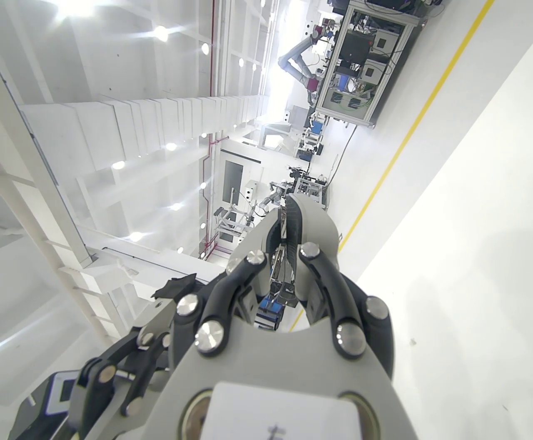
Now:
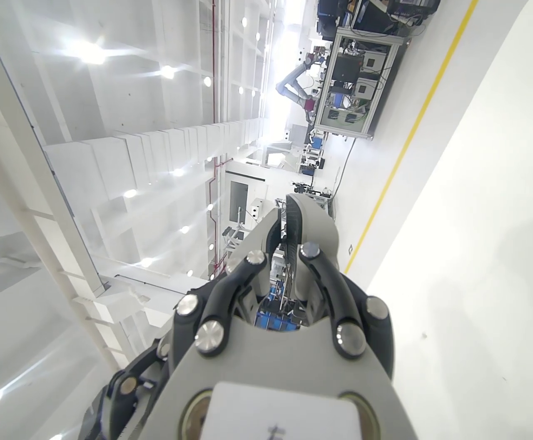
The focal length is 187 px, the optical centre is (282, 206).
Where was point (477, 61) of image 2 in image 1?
[493, 51]
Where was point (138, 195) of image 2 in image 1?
[127, 167]
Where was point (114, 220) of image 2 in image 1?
[101, 191]
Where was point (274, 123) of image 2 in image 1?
[274, 102]
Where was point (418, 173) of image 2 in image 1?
[416, 166]
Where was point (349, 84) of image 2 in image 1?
[357, 65]
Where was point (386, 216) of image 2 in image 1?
[379, 208]
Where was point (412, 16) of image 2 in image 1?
out of view
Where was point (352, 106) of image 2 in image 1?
[357, 90]
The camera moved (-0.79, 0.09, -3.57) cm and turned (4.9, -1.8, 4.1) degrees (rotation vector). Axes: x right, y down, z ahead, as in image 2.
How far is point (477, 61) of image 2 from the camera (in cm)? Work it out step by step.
Same point in image 1: (493, 51)
Lens distortion: small
Corrected for the turn = (493, 51) rotated by (-4.9, 1.8, -4.1) degrees = (481, 58)
Parallax in x = 481 - 477 = 4 px, too small to triangulate
Estimated depth ≈ 117.7 cm
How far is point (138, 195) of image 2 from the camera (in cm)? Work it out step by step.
Same point in image 1: (127, 167)
Lens distortion: small
Corrected for the turn = (127, 167) rotated by (-4.9, 1.8, -4.1) degrees = (137, 195)
Parallax in x = 137 - 138 = -1 px, too small to triangulate
Estimated depth ≈ 525.3 cm
